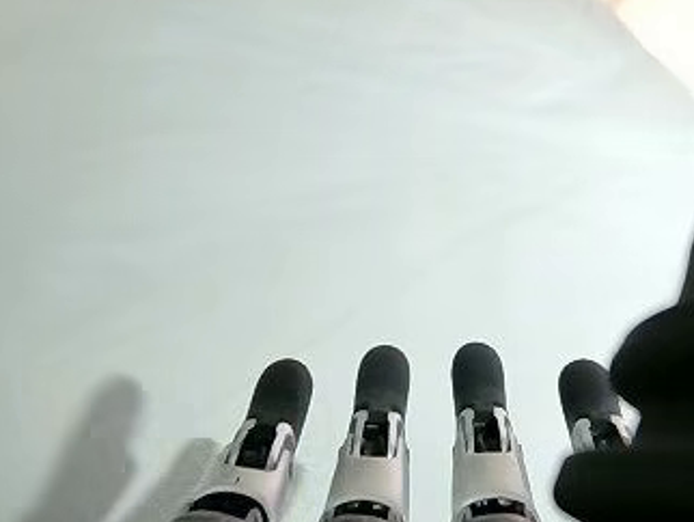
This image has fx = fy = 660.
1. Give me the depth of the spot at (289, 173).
Close to 36.4 centimeters.
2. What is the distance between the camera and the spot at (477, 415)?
Roughly 15.7 centimeters.
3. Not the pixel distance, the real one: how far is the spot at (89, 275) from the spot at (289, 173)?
11.5 centimeters
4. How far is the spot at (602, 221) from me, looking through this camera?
I'd say 47.9 centimeters.
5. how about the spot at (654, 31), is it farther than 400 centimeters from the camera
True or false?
false
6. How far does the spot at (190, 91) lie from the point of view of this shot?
Roughly 37.6 centimeters from the viewpoint.
